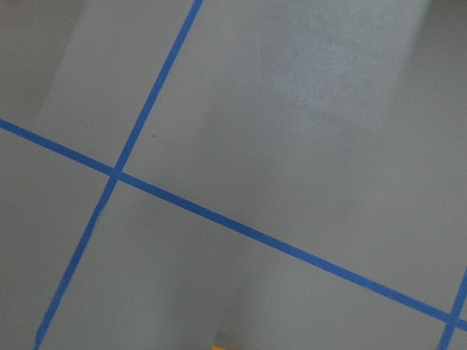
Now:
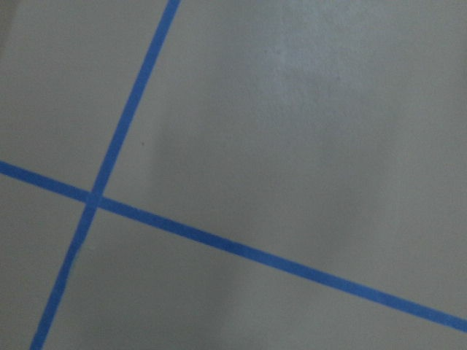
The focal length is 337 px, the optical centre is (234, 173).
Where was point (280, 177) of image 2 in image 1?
[252, 166]
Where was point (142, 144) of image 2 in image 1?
[153, 136]
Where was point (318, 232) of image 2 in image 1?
[277, 209]
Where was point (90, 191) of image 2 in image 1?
[113, 167]
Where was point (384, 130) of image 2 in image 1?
[332, 136]
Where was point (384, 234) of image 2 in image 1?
[327, 213]
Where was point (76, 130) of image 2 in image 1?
[108, 123]
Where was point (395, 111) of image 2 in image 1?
[341, 123]
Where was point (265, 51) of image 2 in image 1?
[248, 74]
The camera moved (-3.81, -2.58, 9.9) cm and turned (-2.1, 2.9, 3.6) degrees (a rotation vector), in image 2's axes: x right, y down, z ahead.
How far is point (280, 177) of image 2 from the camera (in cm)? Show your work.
Match in image 1: (252, 166)
Lens distortion: small
Without the rotation = (252, 166) rotated by (2.1, -2.9, -3.6) degrees = (234, 153)
Disparity in x = 234 − 280 = -46 px
Pixels from centre = 234 − 234 = 0 px
Depth = (focal length × move right − pixels from centre × move ahead) / disparity = (337 × (-3.81) − 0 × 9.9) / (-46) = (-1283.97 − 0) / (-46) = -1283.97 / (-46) = 27.9 cm
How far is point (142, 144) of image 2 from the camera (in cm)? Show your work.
Match in image 1: (153, 136)
Lens distortion: small
Without the rotation = (153, 136) rotated by (2.1, -2.9, -3.6) degrees = (132, 129)
Disparity in y = 129 − 144 = -15 px
Pixels from centre = 129 − 173 = -44 px
Depth = (focal length × move down − pixels from centre × move ahead) / disparity = (337 × (-2.58) − (-44) × 9.9) / (-15) = (-869.46 − (-435.6)) / (-15) = -433.86 / (-15) = 28.9 cm
